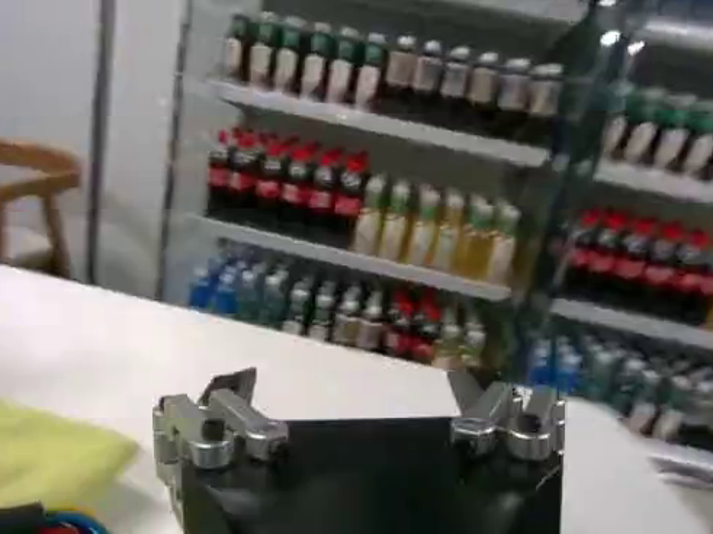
Operator: If I'm looking through this camera, how far away is point <288, 58>?
[A] 4.0 feet [B] 1.8 feet
Robot: A
Operator: If I'm looking through this camera, how far away is point <103, 180>?
[A] 2.9 feet [B] 1.3 feet [C] 13.9 feet [D] 6.4 feet
Robot: D
Operator: If I'm looking through this camera, how far away is point <263, 309>?
[A] 7.5 feet [B] 4.5 feet
Robot: B
Operator: If I'm looking through this camera, how far away is point <343, 35>?
[A] 2.8 feet [B] 4.0 feet
Robot: B
